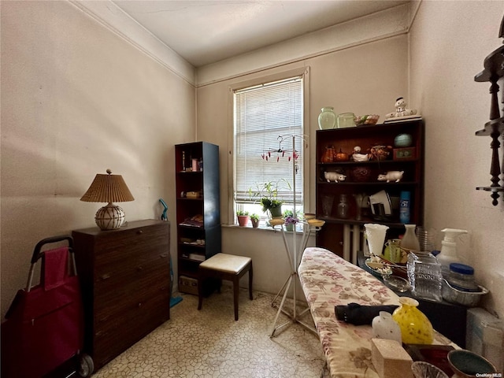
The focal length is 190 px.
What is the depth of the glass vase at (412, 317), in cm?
62.8
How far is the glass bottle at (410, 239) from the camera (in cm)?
132.9
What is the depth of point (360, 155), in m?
1.881
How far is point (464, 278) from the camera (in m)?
0.876
